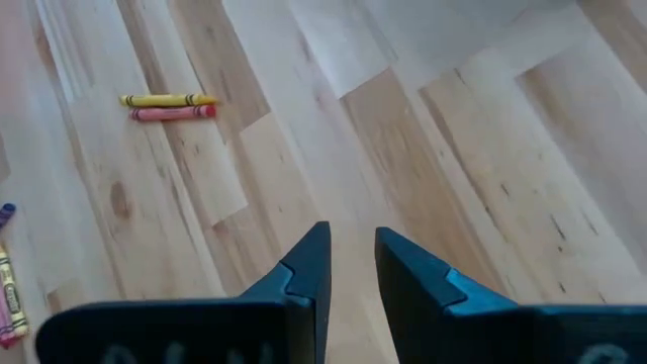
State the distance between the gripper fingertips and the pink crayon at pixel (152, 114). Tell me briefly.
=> Approximately 221 millimeters.
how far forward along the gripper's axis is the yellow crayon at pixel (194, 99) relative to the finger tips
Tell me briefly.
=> Still 150 millimeters.
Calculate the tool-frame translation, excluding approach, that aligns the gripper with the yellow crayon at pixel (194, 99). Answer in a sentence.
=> Move the gripper 110 millimeters left and 28 millimeters up.
